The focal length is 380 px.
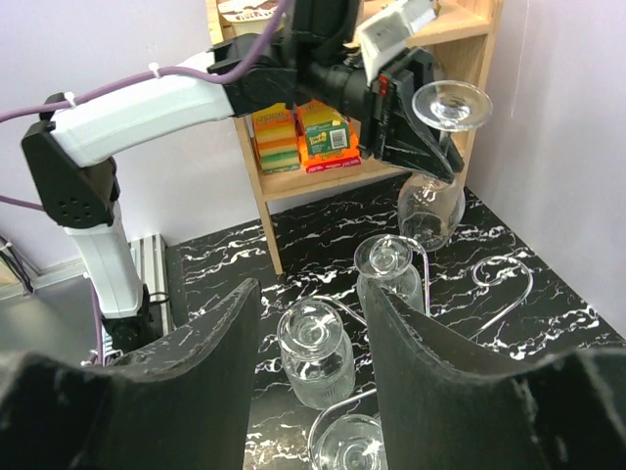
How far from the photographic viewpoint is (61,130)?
0.379 metres

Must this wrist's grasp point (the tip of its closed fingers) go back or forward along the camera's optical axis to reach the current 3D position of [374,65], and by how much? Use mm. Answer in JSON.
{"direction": "forward", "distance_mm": 186}

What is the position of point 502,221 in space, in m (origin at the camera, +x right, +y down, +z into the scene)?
(0.415, -0.039, 0.853)

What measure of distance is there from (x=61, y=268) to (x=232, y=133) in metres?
0.508

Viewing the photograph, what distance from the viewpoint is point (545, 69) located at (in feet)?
2.016

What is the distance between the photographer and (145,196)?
2.803 ft

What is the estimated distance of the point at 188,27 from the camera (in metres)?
0.666

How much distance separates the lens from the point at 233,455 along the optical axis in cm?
10.1

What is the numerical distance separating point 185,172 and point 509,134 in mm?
675

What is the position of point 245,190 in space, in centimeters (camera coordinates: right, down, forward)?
(-17.1, -11.7, 92.4)

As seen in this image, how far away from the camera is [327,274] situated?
2.631 feet

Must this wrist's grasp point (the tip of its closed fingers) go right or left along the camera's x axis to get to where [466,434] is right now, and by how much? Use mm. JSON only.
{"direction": "right", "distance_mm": 24}

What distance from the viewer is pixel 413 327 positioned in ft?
0.309

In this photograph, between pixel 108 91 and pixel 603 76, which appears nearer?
pixel 108 91

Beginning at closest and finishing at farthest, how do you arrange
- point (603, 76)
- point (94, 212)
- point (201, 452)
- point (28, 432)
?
point (28, 432) → point (201, 452) → point (94, 212) → point (603, 76)

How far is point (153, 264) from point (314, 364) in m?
0.646

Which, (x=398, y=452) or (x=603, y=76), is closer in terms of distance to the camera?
(x=398, y=452)

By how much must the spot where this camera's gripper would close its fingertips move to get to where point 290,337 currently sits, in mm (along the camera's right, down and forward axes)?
(-22, 66, 185)

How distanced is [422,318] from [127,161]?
82.4cm

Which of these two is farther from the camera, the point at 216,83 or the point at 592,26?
the point at 592,26

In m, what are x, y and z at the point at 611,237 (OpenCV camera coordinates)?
(0.469, -0.003, 0.602)

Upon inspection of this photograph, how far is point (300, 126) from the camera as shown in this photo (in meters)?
0.679

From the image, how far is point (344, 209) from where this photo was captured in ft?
3.071

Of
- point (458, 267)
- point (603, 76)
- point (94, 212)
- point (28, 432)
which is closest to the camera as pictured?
point (28, 432)

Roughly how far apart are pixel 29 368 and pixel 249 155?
0.586 meters

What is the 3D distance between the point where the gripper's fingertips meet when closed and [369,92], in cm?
26.3

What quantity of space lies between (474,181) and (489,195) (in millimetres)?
55
